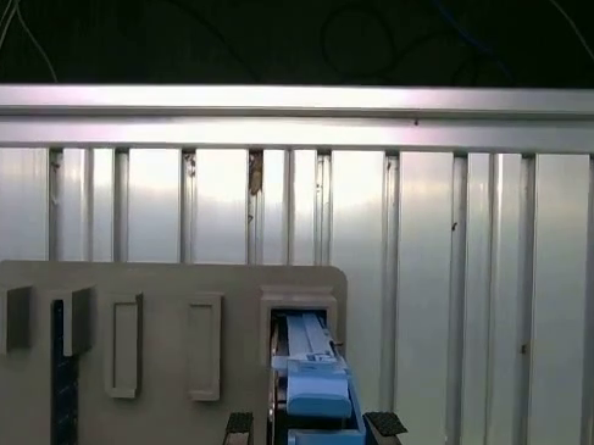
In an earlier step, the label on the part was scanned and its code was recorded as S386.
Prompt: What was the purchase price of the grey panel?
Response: The photo cannot show its price.

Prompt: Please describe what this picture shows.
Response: The picture shows a grey panel with raised rectangular frames resting on a grooved metal surface, with a blue object at one of its openings and dark gripper tips at the bottom edge.

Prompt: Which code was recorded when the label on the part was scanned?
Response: The code was S386.

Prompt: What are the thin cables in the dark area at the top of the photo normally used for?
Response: Cables are normally used to carry electrical power or data signals.

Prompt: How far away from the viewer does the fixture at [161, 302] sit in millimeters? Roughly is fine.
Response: ~273 mm

